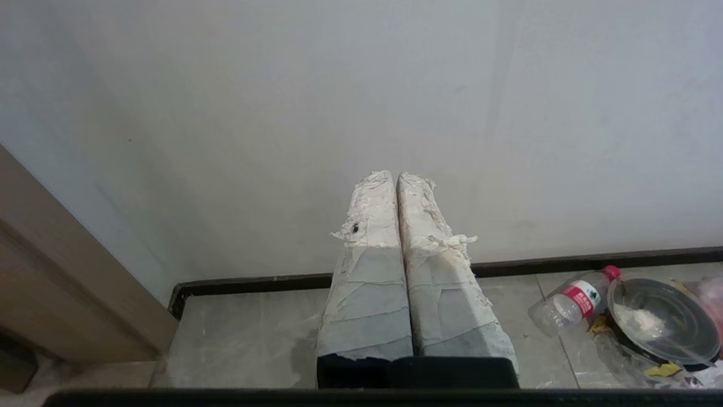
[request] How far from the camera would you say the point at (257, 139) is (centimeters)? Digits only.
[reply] 55.6
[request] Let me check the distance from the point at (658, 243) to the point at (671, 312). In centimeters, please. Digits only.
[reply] 17.4
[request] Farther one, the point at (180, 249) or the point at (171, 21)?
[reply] point at (180, 249)
